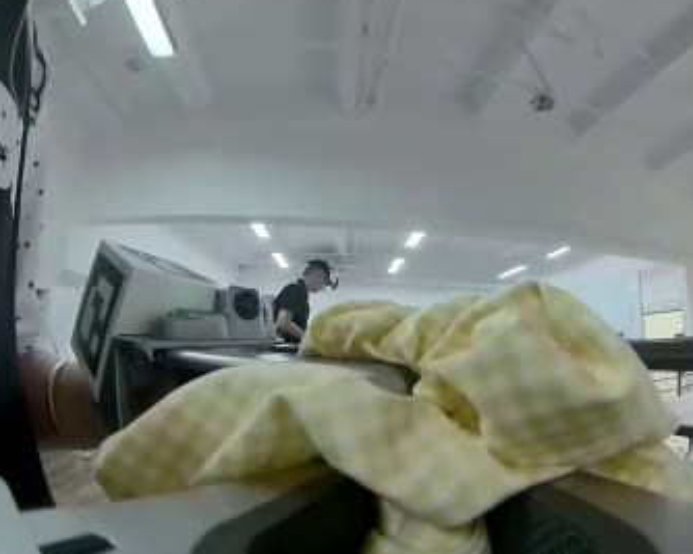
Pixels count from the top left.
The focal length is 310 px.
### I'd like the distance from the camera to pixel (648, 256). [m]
Approximately 3.173 metres.

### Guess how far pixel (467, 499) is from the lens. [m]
I'd say 0.062 metres.

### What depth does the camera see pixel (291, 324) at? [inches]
Around 84.8 inches.

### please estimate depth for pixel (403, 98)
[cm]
314.8 centimetres or so.

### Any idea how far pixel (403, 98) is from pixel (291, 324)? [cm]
Somewhere around 264.6 centimetres.

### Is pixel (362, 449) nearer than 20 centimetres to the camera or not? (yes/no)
yes

